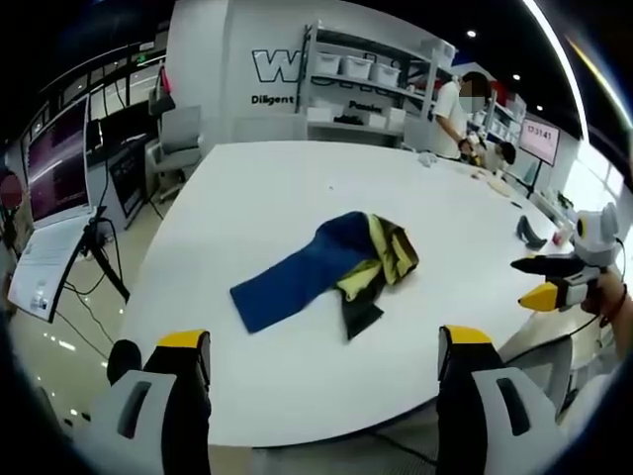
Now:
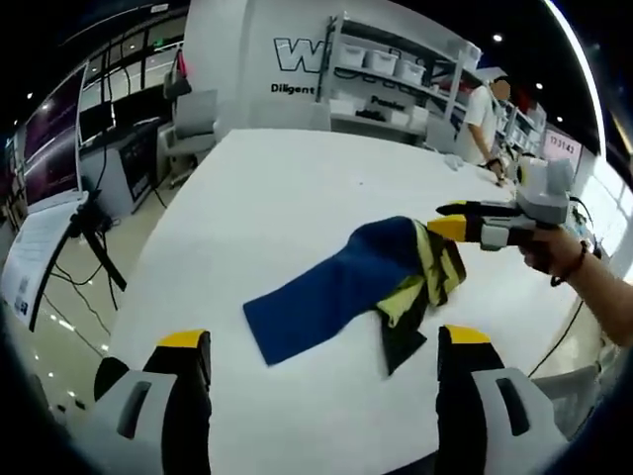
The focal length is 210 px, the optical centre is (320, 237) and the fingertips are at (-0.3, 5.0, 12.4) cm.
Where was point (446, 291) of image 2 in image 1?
[400, 272]
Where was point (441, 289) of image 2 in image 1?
[396, 270]
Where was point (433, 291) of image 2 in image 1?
[389, 272]
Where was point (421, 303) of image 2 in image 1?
[379, 283]
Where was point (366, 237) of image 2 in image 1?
[328, 230]
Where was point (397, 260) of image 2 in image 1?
[354, 248]
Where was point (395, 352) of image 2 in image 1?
[352, 321]
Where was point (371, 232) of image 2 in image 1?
[332, 226]
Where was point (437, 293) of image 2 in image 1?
[393, 274]
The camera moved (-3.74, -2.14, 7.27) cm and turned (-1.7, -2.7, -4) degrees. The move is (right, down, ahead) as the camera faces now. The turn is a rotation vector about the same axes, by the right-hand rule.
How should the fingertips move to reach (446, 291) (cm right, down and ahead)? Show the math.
In image 1: (400, 272)
Lens distortion: too large to triangulate
Depth by eye ≈ 26.7 cm
Right of the camera ≈ 18.8 cm
Down from the camera ≈ 8.1 cm
From the fingertips = (right, down, depth) - fingertips = (18.8, 8.1, 26.7) - (-0.3, 5.0, 12.4) = (19.1, 3.1, 14.3) cm
Is that point where the fingertips would close? no
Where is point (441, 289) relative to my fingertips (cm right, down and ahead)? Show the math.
In image 1: (396, 270)
Lens distortion: too large to triangulate
Depth by eye ≈ 27.3 cm
Right of the camera ≈ 18.2 cm
Down from the camera ≈ 7.9 cm
From the fingertips = (right, down, depth) - fingertips = (18.2, 7.9, 27.3) - (-0.3, 5.0, 12.4) = (18.5, 2.9, 14.9) cm
Is that point where the fingertips would close? no
